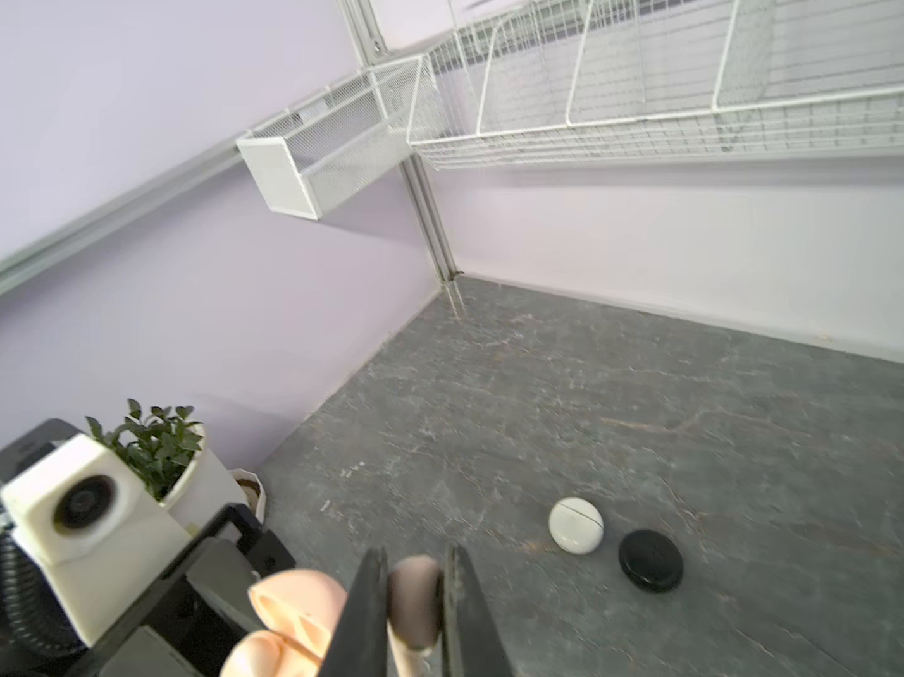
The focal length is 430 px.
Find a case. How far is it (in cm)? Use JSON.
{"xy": [283, 636], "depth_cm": 14.3}
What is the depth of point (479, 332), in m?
0.720
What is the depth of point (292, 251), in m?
0.706
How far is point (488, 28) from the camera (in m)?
0.540
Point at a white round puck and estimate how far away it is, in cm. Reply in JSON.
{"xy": [575, 525], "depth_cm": 41.1}
